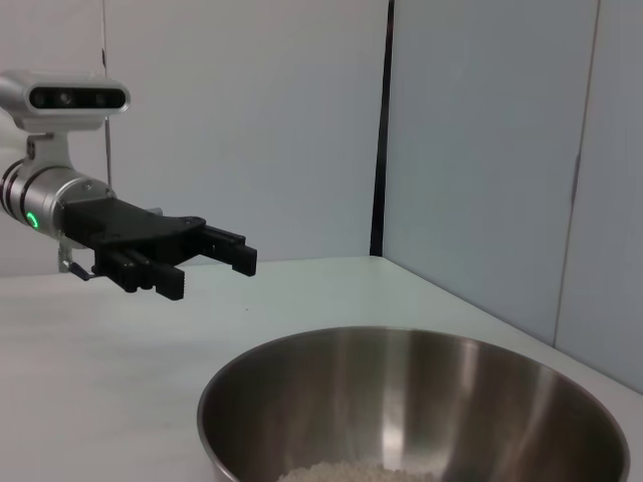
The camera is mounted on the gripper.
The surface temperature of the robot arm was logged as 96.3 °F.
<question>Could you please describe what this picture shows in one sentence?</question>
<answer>A robot arm with a black gripper and a mounted camera reaches over a white surface, with a shiny metal bowl holding pale grains in the foreground and light grey panels behind.</answer>
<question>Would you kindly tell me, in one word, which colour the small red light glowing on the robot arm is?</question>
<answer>Green</answer>
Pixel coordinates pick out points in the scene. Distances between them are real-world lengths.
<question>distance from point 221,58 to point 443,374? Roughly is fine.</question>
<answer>Point 221,58 and point 443,374 are 57 cm apart.</answer>
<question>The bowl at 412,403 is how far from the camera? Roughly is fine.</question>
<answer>From where the picture was taken, the bowl at 412,403 is about 43 cm away.</answer>
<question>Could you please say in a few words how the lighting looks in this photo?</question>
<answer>Soft, even and fairly bright</answer>
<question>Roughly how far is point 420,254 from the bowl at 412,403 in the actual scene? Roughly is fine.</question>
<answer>The vector from point 420,254 to the bowl at 412,403 has a length of 49 cm.</answer>
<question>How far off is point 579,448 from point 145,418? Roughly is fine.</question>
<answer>The distance of point 145,418 from point 579,448 is about 32 cm.</answer>
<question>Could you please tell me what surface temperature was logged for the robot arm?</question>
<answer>The logged surface temperature of the robot arm was 96.3 °F.</answer>
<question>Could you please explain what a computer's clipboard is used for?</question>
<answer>A clipboard temporarily holds copied or cut content so that it can be pasted elsewhere.</answer>
